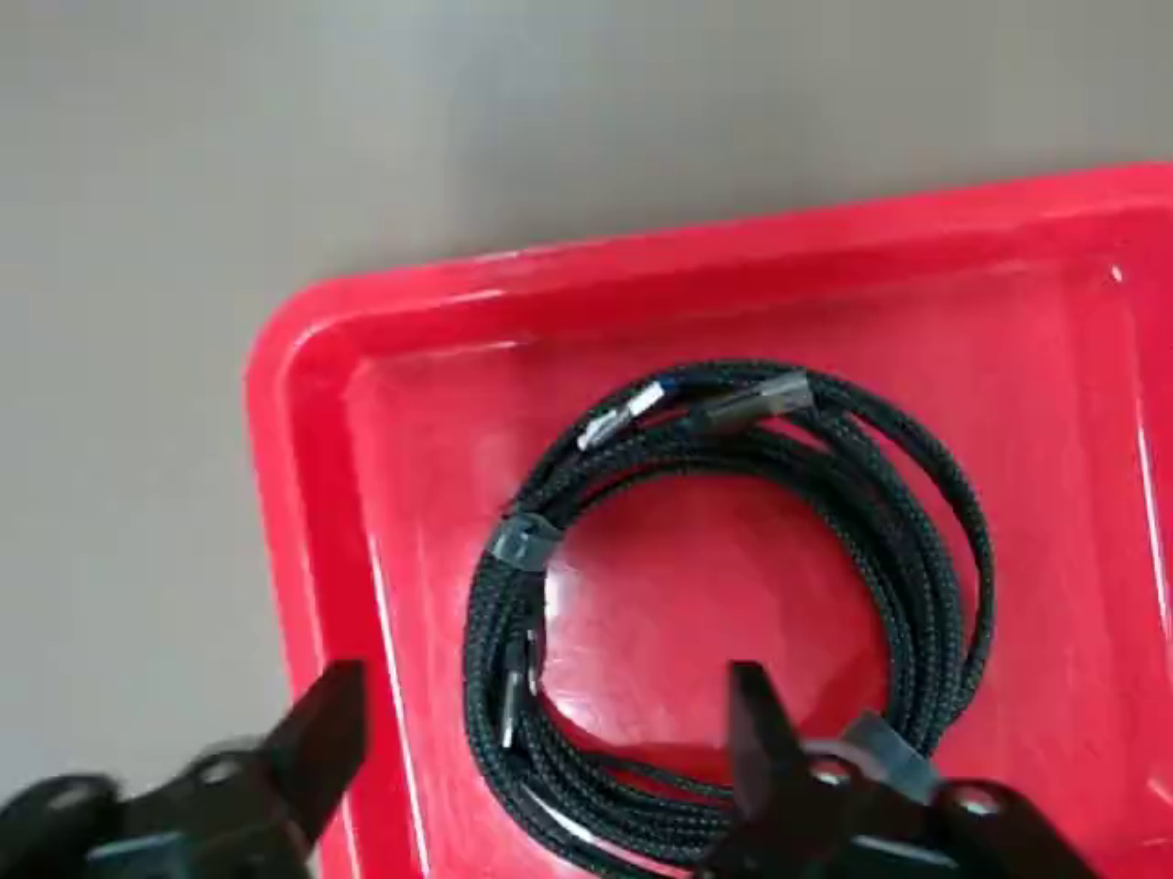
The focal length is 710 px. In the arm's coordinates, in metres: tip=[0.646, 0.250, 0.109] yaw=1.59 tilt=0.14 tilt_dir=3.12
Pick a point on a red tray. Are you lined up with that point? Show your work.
Red tray: at (1041, 531)
Where the gripper would land: (570, 591)
Error right in the picture ≈ 0.173 m
Error up in the picture ≈ 0.022 m
Picture right, in the arm's axes = (cos(yaw), sin(yaw)) = (cos(1.59), sin(1.59)) = (-0.019, 1.000)
Picture up, in the arm's axes = (-sin(yaw), cos(yaw)) = (-1.000, -0.019)
Move = error right × picture right + error up × picture up = 0.173 × (-0.019, 1.000) + 0.022 × (-1.000, -0.019) = (-0.025, 0.173) m
New position = tip + move = (0.646, 0.250) + (-0.025, 0.173) = (0.621, 0.423) m
Length of the move = √((-0.025)² + 0.173²) = 0.175 m
Lined up (within 0.02 m)? 0.175 ≥ 0.02, so no
